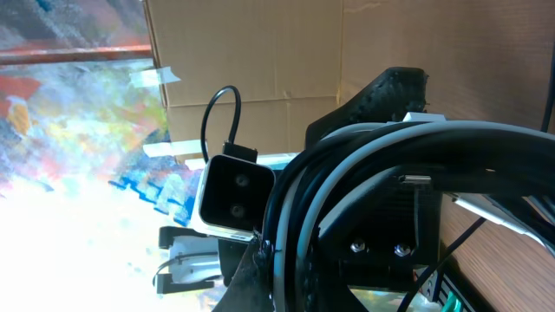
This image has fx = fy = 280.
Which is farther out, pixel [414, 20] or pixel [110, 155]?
Pixel [110, 155].
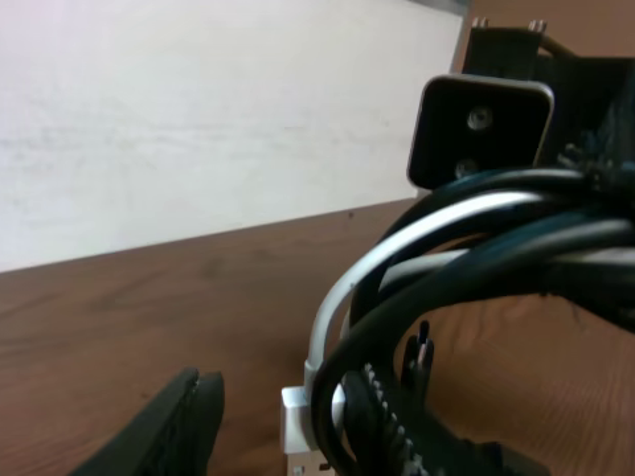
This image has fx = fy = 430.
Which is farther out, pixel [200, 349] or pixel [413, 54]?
Pixel [413, 54].
